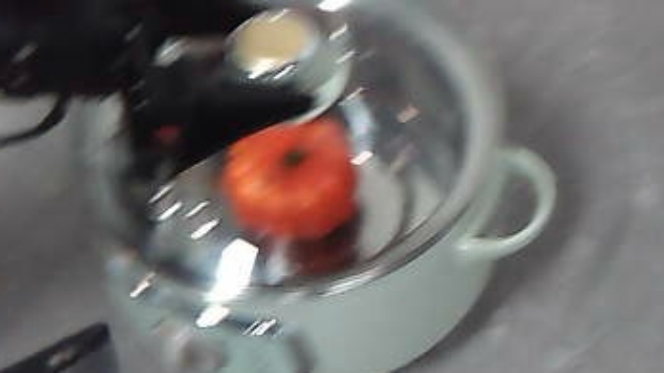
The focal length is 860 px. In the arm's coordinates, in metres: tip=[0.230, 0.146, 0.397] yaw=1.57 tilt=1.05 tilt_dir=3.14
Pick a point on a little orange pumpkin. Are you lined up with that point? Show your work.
Little orange pumpkin: at (287, 175)
Going straight down, the gripper lands: below the picture
Error right in the picture ≈ -0.073 m
Error up in the picture ≈ 0.249 m
Picture right, in the arm's axes = (cos(yaw), sin(yaw)) = (cos(1.57), sin(1.57)) = (0.001, 1.000)
Picture up, in the arm's axes = (-sin(yaw), cos(yaw)) = (-1.000, 0.001)
Move = error right × picture right + error up × picture up = -0.073 × (0.001, 1.000) + 0.249 × (-1.000, 0.001) = (-0.249, -0.073) m
Goal = tip + move = (0.230, 0.146) + (-0.249, -0.073) = (-0.019, 0.073) m
Length of the move = √((-0.249)² + (-0.073)²) = 0.259 m
Lined up (within 0.02 m)? 0.259 ≥ 0.02, so no
